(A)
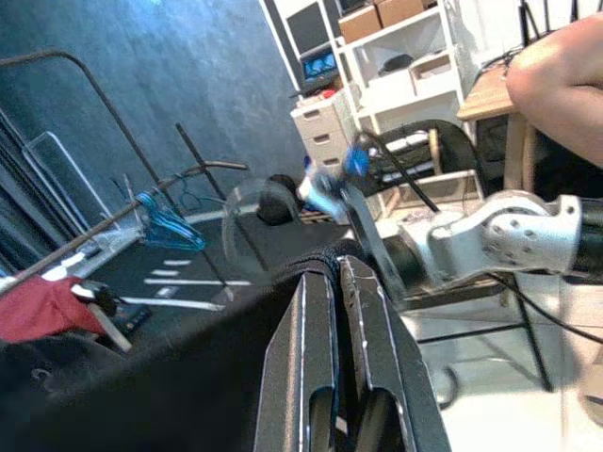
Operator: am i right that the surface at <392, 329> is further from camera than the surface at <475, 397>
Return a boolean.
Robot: false
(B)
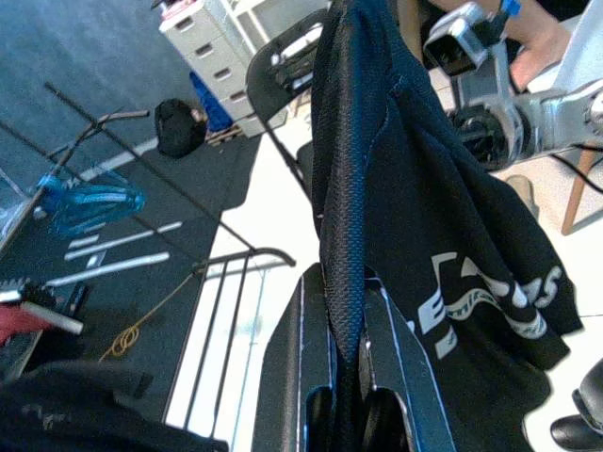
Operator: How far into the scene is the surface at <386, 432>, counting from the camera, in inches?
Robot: about 2.6 inches
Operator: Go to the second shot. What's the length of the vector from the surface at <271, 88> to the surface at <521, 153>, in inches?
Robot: about 34.7 inches
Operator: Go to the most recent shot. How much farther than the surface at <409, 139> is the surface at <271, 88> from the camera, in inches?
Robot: about 37.6 inches
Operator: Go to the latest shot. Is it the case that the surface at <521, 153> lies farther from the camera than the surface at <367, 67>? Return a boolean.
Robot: true
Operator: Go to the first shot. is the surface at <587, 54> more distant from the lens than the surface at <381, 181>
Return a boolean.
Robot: false
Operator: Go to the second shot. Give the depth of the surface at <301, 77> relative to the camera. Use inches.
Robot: about 42.4 inches
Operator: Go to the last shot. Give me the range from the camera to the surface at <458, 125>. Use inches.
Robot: about 13.0 inches
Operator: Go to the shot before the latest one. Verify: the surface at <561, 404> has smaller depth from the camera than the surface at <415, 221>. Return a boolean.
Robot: false
